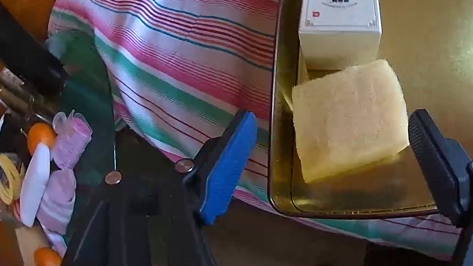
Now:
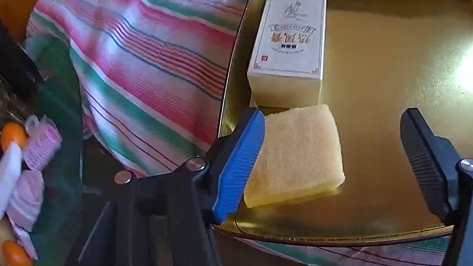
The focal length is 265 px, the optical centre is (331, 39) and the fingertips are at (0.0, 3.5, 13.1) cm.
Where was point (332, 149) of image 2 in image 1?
[397, 107]
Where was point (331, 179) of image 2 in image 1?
[397, 142]
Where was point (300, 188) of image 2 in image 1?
[364, 154]
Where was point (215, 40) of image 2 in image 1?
[252, 6]
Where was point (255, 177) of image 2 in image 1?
[314, 146]
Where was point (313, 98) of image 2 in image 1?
[372, 53]
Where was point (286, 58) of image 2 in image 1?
[339, 12]
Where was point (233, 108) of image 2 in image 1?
[282, 73]
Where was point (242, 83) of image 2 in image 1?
[291, 45]
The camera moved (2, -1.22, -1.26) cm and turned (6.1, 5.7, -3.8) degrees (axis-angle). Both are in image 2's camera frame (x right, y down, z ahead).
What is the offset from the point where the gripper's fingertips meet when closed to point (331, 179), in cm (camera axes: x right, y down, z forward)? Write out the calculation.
Match in image 1: (397, 142)
Lens distortion: too large to triangulate
Estimated depth ≈ 14.5 cm
Right of the camera ≈ 0.0 cm
Down from the camera ≈ 8.5 cm
From the fingertips = (right, down, depth) − fingertips = (0.0, 8.5, 14.5) − (0.0, 3.5, 13.1) = (0.0, 5.0, 1.4) cm
If I closed now, would that point be between the fingertips? no
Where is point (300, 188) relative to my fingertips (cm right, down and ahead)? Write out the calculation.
Match in image 1: (364, 154)
Lens distortion: too large to triangulate
Estimated depth ≈ 14.0 cm
Right of the camera ≈ -1.9 cm
Down from the camera ≈ 8.8 cm
From the fingertips = (right, down, depth) − fingertips = (-1.9, 8.8, 14.0) − (0.0, 3.5, 13.1) = (-1.9, 5.3, 0.9) cm
If I closed now, would that point be between the fingertips? no
